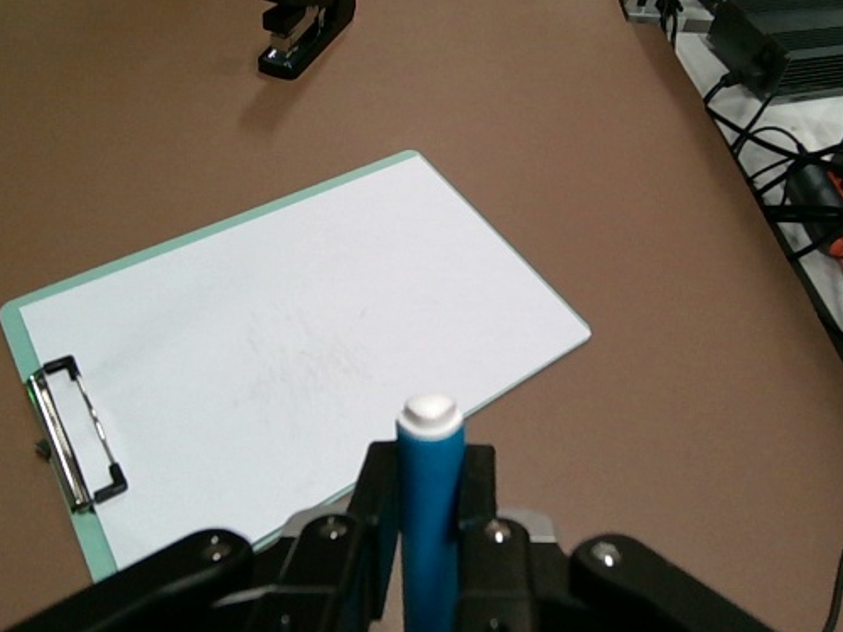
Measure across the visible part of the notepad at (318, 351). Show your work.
Real span ~ 28.2 cm
Edges: (107, 432), (533, 270)
Apparent span = sqrt((533 - 107)**2 + (432 - 270)**2) = 456 px
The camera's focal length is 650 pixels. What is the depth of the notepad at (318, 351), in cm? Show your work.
Distance = focal length * real span / apparent span = 650 * 28.2 / 456 = 40.2 cm
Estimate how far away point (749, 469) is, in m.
0.39
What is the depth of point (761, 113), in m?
0.62
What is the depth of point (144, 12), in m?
0.64
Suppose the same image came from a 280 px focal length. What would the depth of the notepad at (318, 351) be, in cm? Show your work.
Distance = focal length * real span / apparent span = 280 * 28.2 / 456 = 17.3 cm
